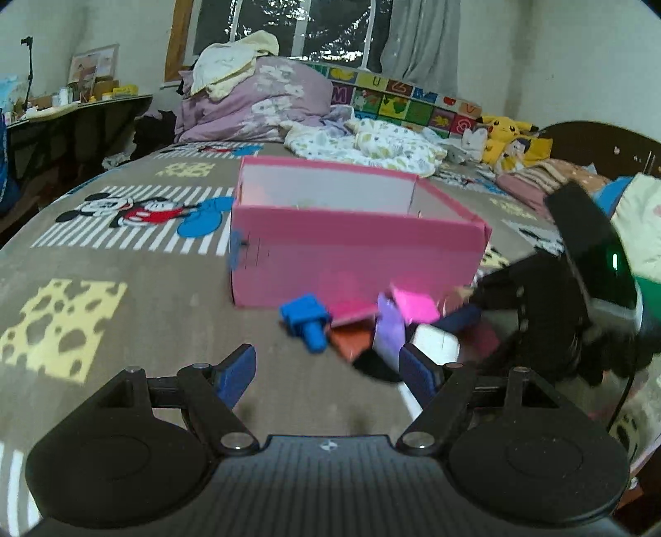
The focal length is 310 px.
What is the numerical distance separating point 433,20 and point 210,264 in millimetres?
1911

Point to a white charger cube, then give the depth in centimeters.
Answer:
(436,343), 25.3 centimeters

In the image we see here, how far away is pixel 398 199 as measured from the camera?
493 millimetres

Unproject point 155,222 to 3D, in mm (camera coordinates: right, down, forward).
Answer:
(-268, -81, 424)

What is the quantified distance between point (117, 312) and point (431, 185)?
44.0 cm

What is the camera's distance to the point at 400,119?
170.5 centimetres

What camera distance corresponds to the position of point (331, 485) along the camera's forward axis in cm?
4.5

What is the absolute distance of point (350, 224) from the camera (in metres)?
0.27

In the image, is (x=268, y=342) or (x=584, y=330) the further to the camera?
(x=268, y=342)

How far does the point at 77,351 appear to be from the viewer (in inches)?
7.84

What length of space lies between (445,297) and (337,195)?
23.4 cm

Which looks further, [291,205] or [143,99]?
[143,99]

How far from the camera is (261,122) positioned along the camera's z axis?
3.578ft

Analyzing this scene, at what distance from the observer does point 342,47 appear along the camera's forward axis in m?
1.44

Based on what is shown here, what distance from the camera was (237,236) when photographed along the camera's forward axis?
0.847 ft

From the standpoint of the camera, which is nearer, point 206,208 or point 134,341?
point 134,341

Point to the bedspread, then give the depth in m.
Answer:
(103, 256), 0.325 m

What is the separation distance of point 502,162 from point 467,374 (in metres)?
1.82

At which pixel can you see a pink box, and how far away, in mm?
(355, 252), 292 mm

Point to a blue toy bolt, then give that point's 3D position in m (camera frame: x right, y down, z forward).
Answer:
(308, 320), at (-0.016, 0.039, 0.262)

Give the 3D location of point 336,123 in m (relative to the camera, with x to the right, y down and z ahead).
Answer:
(0.038, -0.656, 1.224)
